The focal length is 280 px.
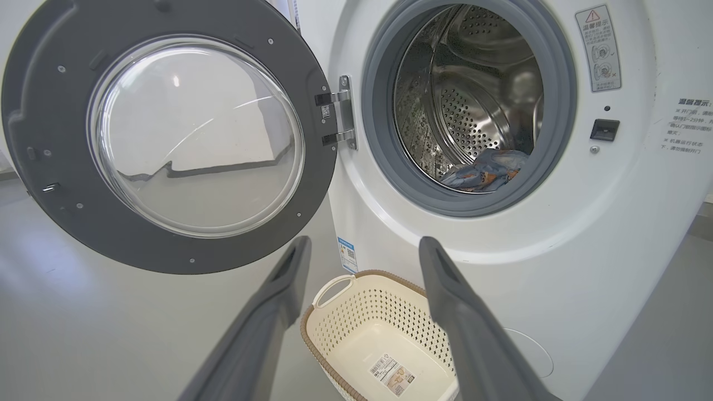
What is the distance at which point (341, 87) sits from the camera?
1.608ft

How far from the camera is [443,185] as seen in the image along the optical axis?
51.6 centimetres

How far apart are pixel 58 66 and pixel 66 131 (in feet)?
0.236

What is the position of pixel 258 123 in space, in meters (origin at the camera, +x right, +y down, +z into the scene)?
(-0.148, -0.114, 0.419)

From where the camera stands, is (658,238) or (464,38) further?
(464,38)

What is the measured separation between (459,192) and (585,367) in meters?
0.304

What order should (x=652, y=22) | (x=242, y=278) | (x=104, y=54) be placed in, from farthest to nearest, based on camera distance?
(x=242, y=278) > (x=104, y=54) > (x=652, y=22)

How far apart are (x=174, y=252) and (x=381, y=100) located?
1.384 feet

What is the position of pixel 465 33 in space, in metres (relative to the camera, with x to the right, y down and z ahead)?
(0.233, -0.350, 0.575)

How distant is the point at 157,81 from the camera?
340 mm

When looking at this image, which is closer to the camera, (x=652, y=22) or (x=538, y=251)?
(x=652, y=22)

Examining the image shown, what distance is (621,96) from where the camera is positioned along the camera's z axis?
0.829 ft

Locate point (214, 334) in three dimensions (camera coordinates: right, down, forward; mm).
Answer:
(-341, 328, 653)

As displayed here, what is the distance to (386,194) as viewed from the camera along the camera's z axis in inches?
21.25

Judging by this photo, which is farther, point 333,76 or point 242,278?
point 242,278

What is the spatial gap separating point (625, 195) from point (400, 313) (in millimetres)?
431

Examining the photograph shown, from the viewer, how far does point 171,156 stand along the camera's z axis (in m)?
0.373

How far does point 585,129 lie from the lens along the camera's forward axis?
0.284 metres

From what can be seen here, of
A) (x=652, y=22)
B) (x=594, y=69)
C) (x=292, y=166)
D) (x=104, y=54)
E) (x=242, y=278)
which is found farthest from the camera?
(x=242, y=278)

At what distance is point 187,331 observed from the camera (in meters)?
0.642

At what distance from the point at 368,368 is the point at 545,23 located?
0.589 meters

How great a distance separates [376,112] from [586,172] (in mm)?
312

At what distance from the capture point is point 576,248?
321 mm
